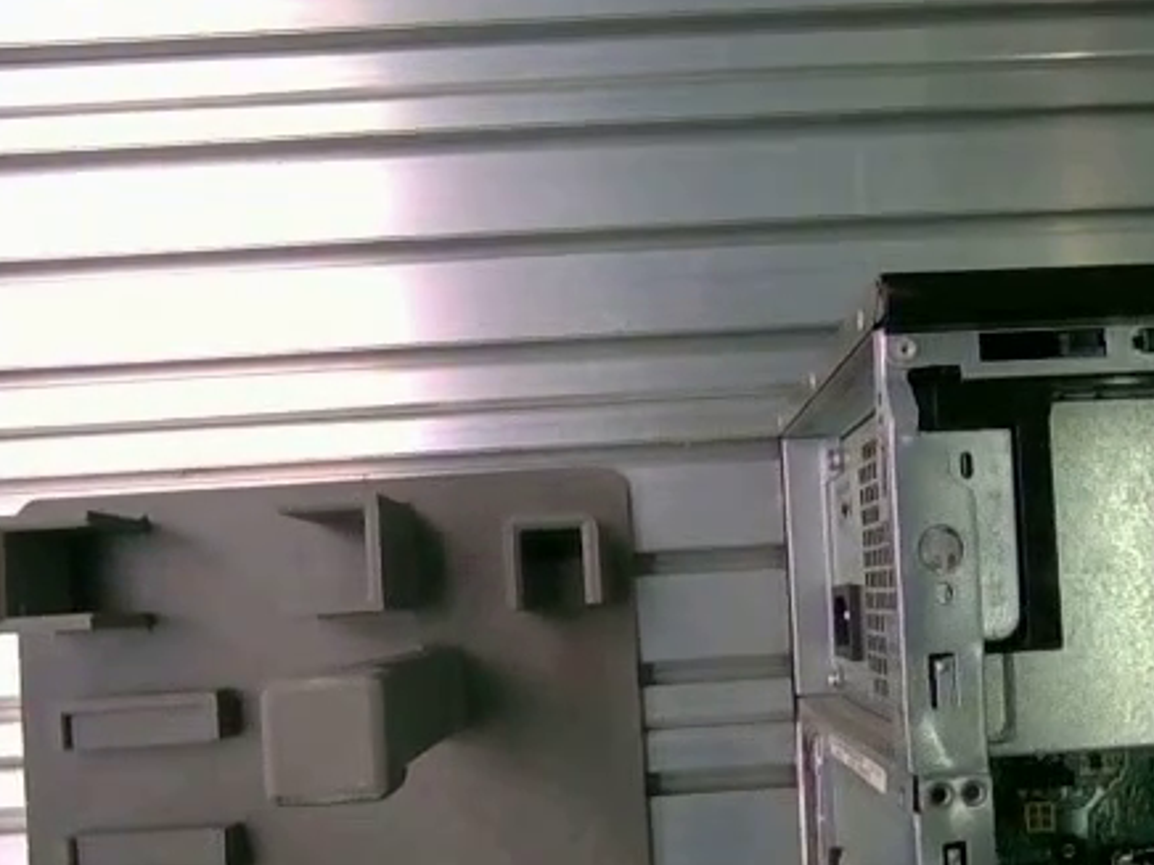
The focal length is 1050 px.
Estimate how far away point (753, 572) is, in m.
0.381
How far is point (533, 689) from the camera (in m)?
0.372
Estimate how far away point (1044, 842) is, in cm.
36.2
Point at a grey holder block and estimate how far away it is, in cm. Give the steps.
Location: (178, 855)
Opposite edges: (69, 860), (244, 855)
Size in pixels = sqrt((244 - 69)^2 + (860 - 855)^2) = 175 px
Physical size: about 5.9 cm
Depth = focal length * physical size / size in pixels = 1050 * 5.9 / 175 = 35.4 cm
